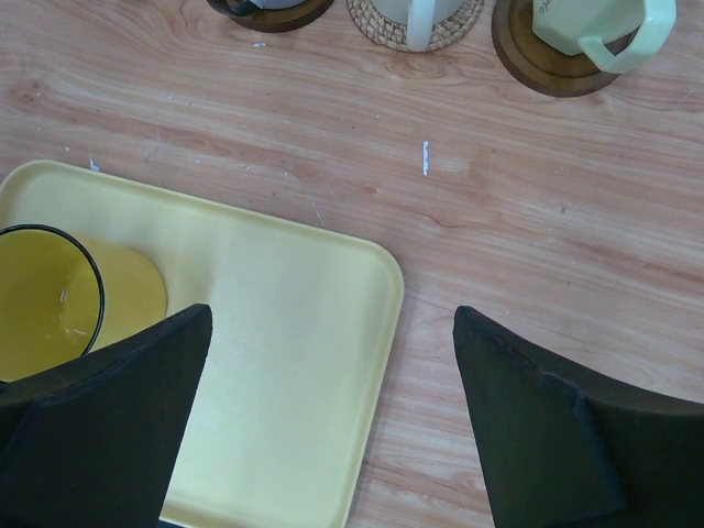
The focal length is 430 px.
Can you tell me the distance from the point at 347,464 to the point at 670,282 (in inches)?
10.40

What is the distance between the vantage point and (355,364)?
302 mm

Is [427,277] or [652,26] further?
[427,277]

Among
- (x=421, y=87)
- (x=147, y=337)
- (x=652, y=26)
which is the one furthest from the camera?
(x=421, y=87)

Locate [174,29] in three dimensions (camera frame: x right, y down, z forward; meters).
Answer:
(-0.137, -0.183, 0.333)

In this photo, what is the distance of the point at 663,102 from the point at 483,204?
156 mm

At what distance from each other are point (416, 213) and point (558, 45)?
0.154 metres

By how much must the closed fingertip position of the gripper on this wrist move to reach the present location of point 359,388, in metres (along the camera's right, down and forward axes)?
(0.014, 0.070, 0.151)

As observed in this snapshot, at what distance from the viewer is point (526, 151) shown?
1.035ft

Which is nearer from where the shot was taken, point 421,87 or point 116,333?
point 116,333

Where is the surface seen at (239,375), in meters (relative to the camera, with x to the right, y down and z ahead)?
(-0.078, 0.082, 0.305)

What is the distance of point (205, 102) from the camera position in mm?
327

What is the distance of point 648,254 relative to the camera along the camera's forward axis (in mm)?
306

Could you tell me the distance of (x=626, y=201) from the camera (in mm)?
310

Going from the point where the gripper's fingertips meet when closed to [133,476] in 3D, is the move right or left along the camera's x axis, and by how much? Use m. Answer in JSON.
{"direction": "left", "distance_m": 0.043}

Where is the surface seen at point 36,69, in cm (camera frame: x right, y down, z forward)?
(-24.6, -15.1, 33.4)

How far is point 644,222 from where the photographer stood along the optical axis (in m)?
0.308

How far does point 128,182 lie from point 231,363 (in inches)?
6.07

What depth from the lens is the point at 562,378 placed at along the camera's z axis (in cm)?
8.4

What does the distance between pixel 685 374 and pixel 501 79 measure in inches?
9.83

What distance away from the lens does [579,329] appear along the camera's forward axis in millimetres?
303

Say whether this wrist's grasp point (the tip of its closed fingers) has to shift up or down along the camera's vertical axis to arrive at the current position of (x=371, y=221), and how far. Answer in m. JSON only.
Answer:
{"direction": "up", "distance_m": 0.049}

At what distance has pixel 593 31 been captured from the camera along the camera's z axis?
26.6 centimetres

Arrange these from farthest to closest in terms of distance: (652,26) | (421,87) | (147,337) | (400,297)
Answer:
(421,87) → (400,297) → (652,26) → (147,337)

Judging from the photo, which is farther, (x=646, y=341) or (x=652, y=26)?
(x=646, y=341)

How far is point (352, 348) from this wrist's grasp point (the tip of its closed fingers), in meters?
0.160

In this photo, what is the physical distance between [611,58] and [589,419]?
9.81 inches
